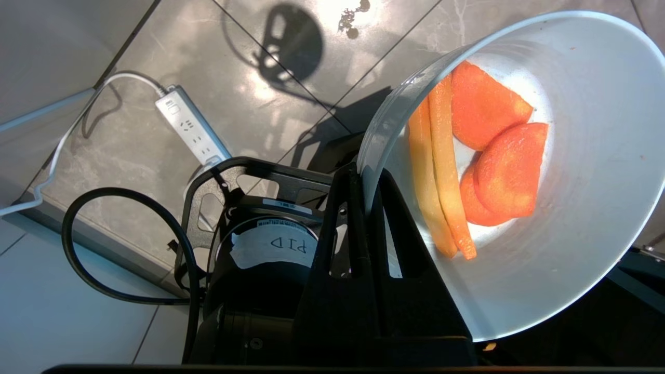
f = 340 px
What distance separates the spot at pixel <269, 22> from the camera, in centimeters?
65.5 cm

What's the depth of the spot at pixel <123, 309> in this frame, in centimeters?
79.9 cm

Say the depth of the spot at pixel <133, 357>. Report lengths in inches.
29.2 in

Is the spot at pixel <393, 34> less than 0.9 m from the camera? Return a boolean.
true

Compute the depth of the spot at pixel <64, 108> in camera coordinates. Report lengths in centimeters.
53.4 cm

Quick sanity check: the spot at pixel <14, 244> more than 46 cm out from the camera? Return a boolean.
true

